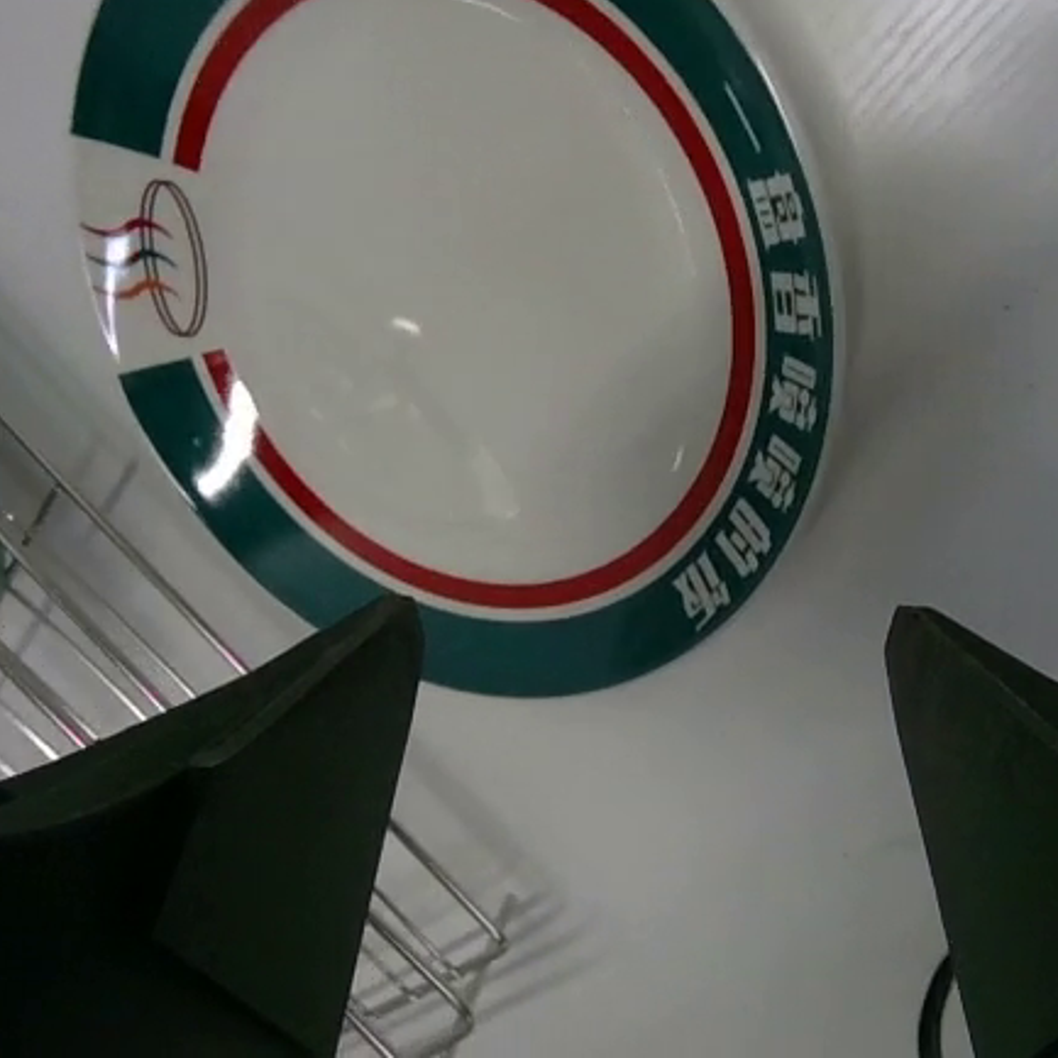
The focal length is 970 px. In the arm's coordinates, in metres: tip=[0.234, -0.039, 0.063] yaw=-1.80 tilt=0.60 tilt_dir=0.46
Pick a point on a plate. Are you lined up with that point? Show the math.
Plate: pixel (455, 240)
Spot straight below the gripper: (774, 472)
Offset right in the picture ≈ -0.083 m
Offset up in the picture ≈ 0.042 m
Picture right, in the arm's axes = (cos(yaw), sin(yaw)) = (cos(-1.80), sin(-1.80)) = (-0.227, -0.974)
Picture up, in the arm's axes = (-sin(yaw), cos(yaw)) = (0.974, -0.227)
Move = offset right * picture right + offset up * picture up = -0.083 * (-0.227, -0.974) + 0.042 * (0.974, -0.227) = (0.060, 0.071) m
Target = tip + move = (0.234, -0.039) + (0.060, 0.071) = (0.294, 0.032) m
Length of the move = sqrt(0.060^2 + 0.071^2) = 0.093 m
Lined up (within 0.02 m)? 0.093 >= 0.02, so no
